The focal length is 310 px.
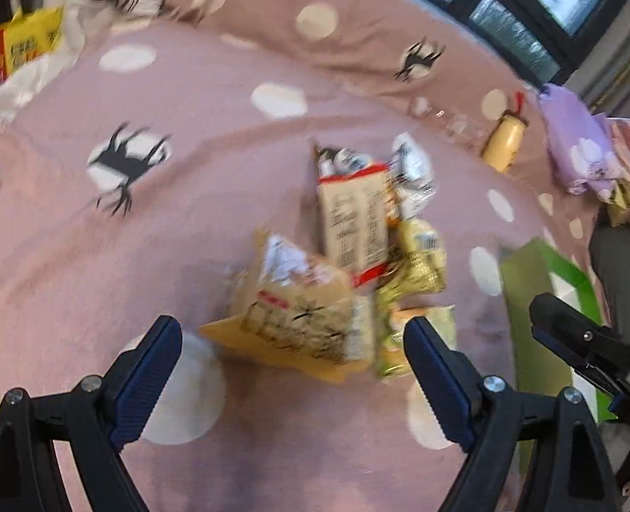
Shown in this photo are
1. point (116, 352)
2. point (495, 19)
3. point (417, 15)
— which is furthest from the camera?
point (495, 19)

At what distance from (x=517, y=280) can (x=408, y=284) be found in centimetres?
19.8

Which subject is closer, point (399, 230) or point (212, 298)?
point (212, 298)

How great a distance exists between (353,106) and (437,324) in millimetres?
318

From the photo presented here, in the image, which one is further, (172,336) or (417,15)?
(417,15)

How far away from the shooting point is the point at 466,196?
0.414m

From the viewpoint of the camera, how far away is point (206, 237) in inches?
8.21

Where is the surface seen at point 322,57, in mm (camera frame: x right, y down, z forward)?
(18, -347, 461)

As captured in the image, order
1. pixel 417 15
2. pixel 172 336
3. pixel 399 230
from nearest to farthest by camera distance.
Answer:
pixel 172 336, pixel 399 230, pixel 417 15

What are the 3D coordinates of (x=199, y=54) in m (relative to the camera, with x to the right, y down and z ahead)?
(-0.149, -0.264, 0.321)

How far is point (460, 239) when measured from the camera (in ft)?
1.138

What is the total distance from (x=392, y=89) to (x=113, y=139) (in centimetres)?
48.3

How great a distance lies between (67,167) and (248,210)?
15.4 cm

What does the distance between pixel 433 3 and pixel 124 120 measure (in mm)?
1253

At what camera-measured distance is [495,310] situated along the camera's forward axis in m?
0.311

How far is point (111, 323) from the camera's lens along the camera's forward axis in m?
0.150

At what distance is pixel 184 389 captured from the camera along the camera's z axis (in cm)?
15.4

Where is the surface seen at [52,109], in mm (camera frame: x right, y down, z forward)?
(-249, -136, 188)

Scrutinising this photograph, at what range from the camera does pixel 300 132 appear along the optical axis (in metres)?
0.315

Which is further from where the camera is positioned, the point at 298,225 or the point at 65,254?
the point at 298,225

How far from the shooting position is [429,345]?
0.093m

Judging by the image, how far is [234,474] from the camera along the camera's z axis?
139 mm

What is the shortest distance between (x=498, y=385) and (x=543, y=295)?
0.094 metres
